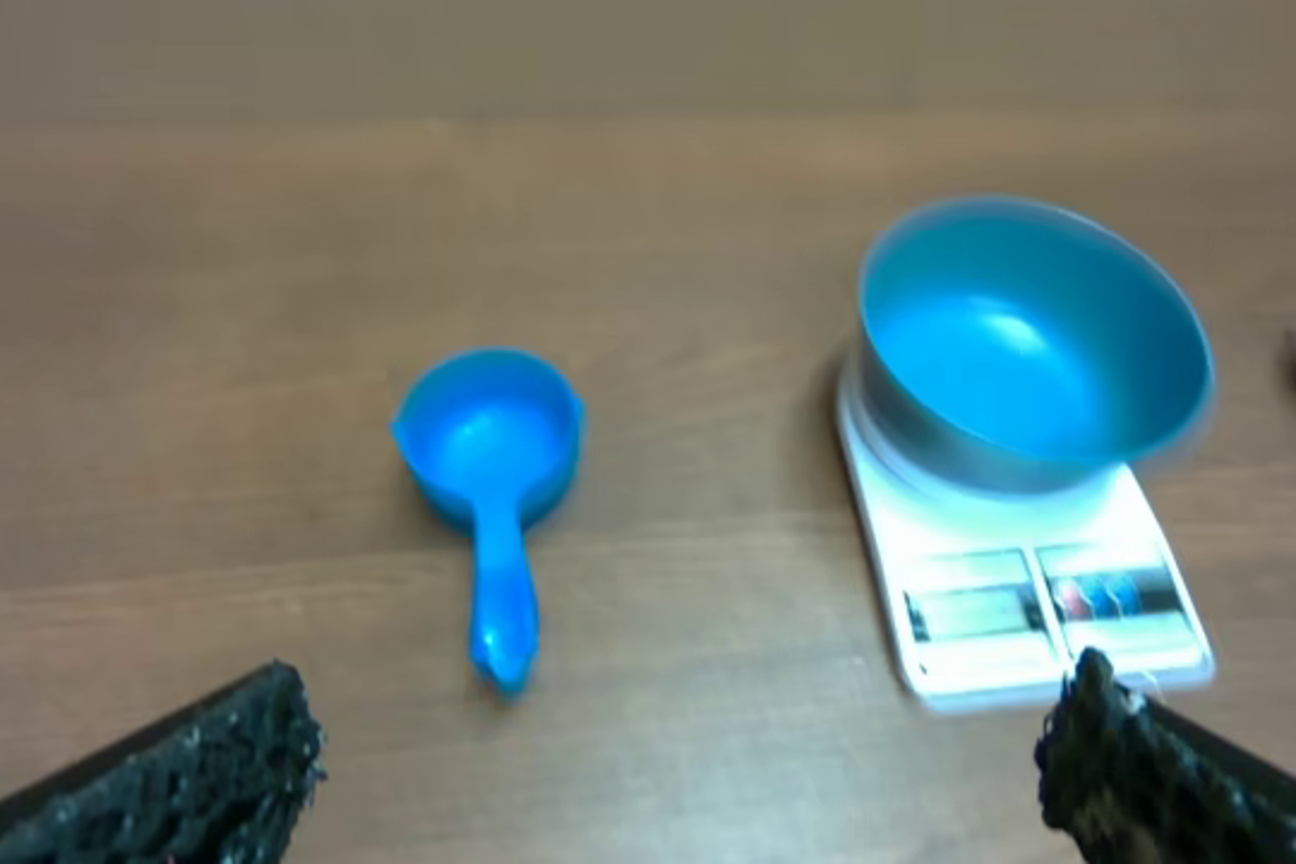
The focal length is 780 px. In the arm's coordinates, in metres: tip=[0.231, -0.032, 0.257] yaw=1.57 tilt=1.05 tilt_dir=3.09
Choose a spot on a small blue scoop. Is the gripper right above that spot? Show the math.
Small blue scoop: at (488, 421)
Where the gripper would land: below the image
Gap right in the image: about -0.092 m
Gap up in the image: about 0.220 m
Image right, in the arm's axes = (cos(yaw), sin(yaw)) = (cos(1.57), sin(1.57)) = (0.001, 1.000)
Image up, in the arm's axes = (-sin(yaw), cos(yaw)) = (-1.000, 0.001)
Move = gap right * image right + gap up * image up = -0.092 * (0.001, 1.000) + 0.220 * (-1.000, 0.001) = (-0.220, -0.092) m
Target = tip + move = (0.231, -0.032) + (-0.220, -0.092) = (0.011, -0.124) m
Distance to move = sqrt((-0.220)^2 + (-0.092)^2) = 0.238 m
Lined up (within 0.02 m)? 0.238 >= 0.02, so no
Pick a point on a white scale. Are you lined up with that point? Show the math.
White scale: at (1026, 577)
Where the gripper would land: below the image
Gap right in the image: about 0.187 m
Gap up in the image: about 0.134 m
Image right, in the arm's axes = (cos(yaw), sin(yaw)) = (cos(1.57), sin(1.57)) = (0.001, 1.000)
Image up, in the arm's axes = (-sin(yaw), cos(yaw)) = (-1.000, 0.001)
Move = gap right * image right + gap up * image up = 0.187 * (0.001, 1.000) + 0.134 * (-1.000, 0.001) = (-0.134, 0.187) m
Target = tip + move = (0.231, -0.032) + (-0.134, 0.187) = (0.097, 0.155) m
Distance to move = sqrt((-0.134)^2 + 0.187^2) = 0.230 m
Lined up (within 0.02 m)? 0.230 >= 0.02, so no
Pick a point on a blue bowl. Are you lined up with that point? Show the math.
Blue bowl: at (1038, 370)
Where the gripper would land: below the image
Gap right in the image: about 0.211 m
Gap up in the image: about 0.250 m
Image right, in the arm's axes = (cos(yaw), sin(yaw)) = (cos(1.57), sin(1.57)) = (0.001, 1.000)
Image up, in the arm's axes = (-sin(yaw), cos(yaw)) = (-1.000, 0.001)
Move = gap right * image right + gap up * image up = 0.211 * (0.001, 1.000) + 0.250 * (-1.000, 0.001) = (-0.250, 0.211) m
Target = tip + move = (0.231, -0.032) + (-0.250, 0.211) = (-0.019, 0.179) m
Distance to move = sqrt((-0.250)^2 + 0.211^2) = 0.327 m
Lined up (within 0.02 m)? 0.327 >= 0.02, so no
